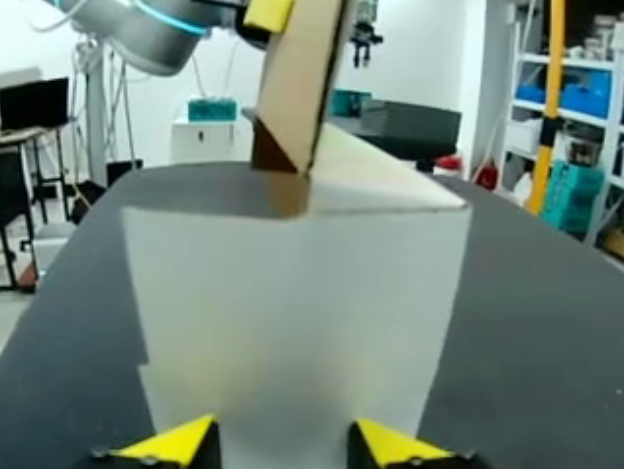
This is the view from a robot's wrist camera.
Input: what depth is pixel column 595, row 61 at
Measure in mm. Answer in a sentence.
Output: In camera coordinates, pixel column 595, row 61 has a depth of 2217 mm.
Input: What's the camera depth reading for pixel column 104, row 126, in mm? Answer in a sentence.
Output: The scene depth at pixel column 104, row 126 is 1645 mm.
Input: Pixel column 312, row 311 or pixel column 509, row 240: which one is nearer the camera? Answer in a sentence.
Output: Pixel column 312, row 311 and pixel column 509, row 240 differ in depth, and the closer of them is pixel column 312, row 311.
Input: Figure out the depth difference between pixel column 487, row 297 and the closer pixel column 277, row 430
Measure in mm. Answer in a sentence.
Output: Depth-wise, pixel column 487, row 297 exceeds pixel column 277, row 430 by 240 mm.
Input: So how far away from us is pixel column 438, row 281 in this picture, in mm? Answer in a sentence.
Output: The camera is separated from pixel column 438, row 281 by 100 mm.
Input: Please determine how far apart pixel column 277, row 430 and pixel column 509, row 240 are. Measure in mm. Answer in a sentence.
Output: The 3D distance between pixel column 277, row 430 and pixel column 509, row 240 comes to 494 mm.
